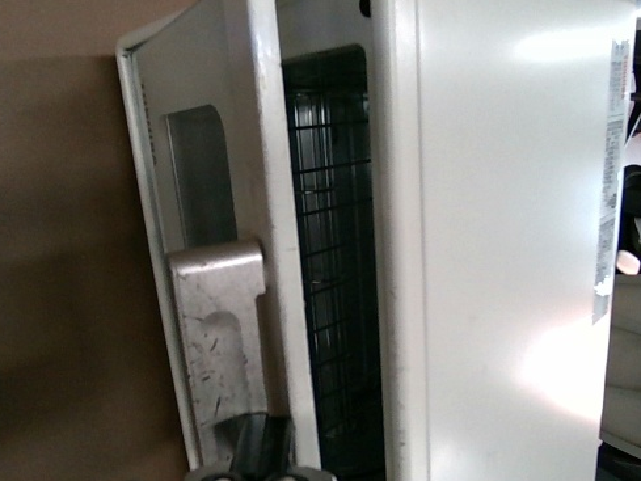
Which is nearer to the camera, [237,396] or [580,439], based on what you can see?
[237,396]

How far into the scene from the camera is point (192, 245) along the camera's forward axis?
0.256 meters

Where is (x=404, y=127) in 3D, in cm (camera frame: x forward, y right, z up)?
(14.9, 2.4, 3.3)

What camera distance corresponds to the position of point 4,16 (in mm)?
250

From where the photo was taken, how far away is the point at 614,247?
0.290m

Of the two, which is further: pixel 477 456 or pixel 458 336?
pixel 477 456

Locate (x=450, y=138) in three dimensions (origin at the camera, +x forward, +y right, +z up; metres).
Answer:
(0.164, 0.041, 0.033)

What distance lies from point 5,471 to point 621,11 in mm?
400

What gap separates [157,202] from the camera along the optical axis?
271 mm

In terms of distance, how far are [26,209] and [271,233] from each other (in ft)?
0.615

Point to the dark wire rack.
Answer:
[333,277]

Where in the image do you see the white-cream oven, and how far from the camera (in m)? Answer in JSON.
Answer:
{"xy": [497, 277], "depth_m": 0.198}

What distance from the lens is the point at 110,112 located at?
29.0cm

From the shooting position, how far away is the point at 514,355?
21.8cm

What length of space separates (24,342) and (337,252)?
0.652 ft

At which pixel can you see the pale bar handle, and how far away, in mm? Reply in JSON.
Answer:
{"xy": [220, 341], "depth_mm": 145}

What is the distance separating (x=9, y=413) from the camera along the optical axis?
0.877 ft

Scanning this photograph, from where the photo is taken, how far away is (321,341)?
358mm

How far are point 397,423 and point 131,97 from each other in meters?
0.205

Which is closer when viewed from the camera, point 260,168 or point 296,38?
point 260,168
